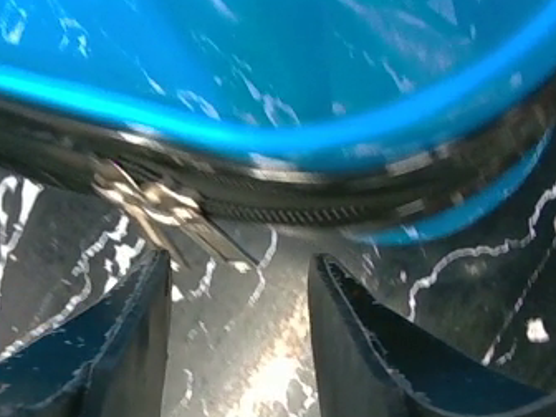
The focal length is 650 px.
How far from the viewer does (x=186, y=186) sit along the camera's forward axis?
0.130m

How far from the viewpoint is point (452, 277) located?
22.7 centimetres

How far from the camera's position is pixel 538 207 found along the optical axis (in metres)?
0.221

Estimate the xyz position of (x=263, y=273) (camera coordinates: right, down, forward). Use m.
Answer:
(-0.006, 0.025, 0.254)

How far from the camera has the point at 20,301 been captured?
0.974 feet

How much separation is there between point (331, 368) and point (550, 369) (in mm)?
126

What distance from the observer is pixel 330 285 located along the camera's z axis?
123mm

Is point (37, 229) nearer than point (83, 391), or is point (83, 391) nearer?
point (83, 391)

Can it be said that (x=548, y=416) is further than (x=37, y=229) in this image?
No

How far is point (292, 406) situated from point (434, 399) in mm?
176

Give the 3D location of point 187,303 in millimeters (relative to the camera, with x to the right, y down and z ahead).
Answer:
(-37, 38, 264)

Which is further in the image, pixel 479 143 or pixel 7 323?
pixel 7 323

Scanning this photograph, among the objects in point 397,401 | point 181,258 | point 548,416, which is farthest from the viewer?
point 181,258

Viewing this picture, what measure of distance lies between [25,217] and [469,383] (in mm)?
269

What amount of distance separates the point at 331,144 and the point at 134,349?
0.044 m

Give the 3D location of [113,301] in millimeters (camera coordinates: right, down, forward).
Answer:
(-29, 16, 112)

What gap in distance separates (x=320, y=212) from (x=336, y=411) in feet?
0.125

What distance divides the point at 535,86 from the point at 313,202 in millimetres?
43

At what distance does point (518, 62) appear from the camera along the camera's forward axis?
0.097 metres

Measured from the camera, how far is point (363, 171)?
111 mm

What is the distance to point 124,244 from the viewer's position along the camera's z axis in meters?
0.281

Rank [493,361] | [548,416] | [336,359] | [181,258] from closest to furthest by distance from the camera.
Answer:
[548,416]
[336,359]
[493,361]
[181,258]

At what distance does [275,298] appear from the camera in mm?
250
